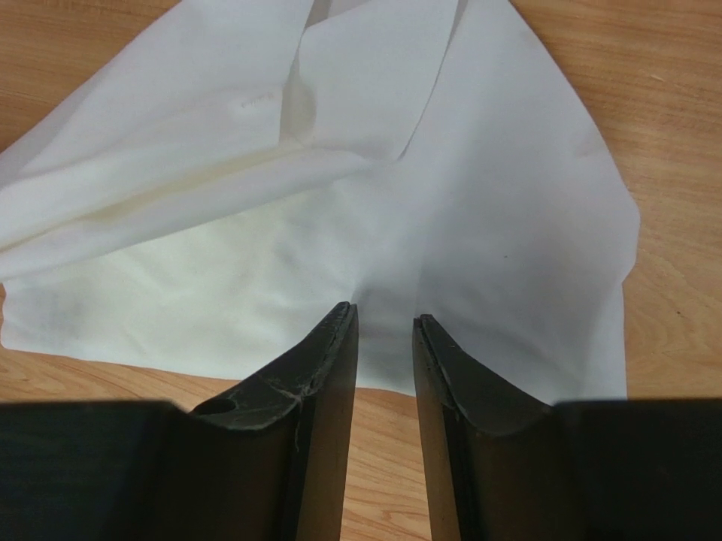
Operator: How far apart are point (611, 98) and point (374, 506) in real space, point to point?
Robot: Around 15.9 cm.
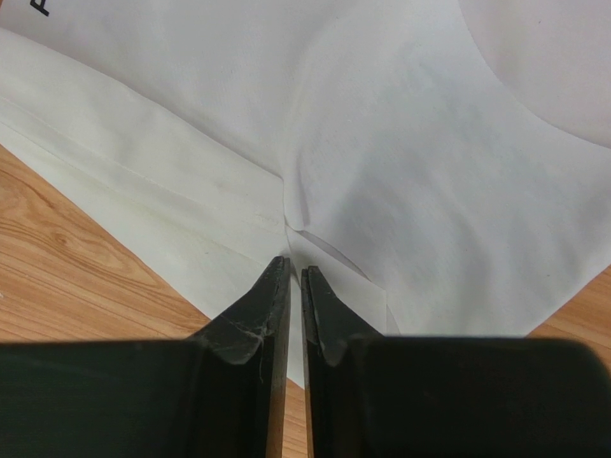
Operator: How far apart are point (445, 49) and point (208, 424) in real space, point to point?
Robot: Around 13.3 cm.
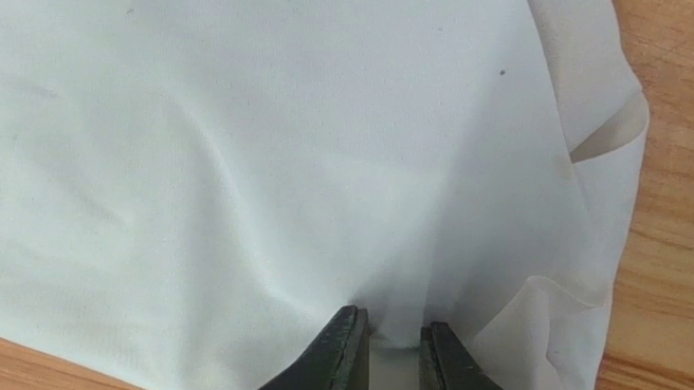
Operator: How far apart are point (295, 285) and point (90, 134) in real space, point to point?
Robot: Around 5.5 cm.
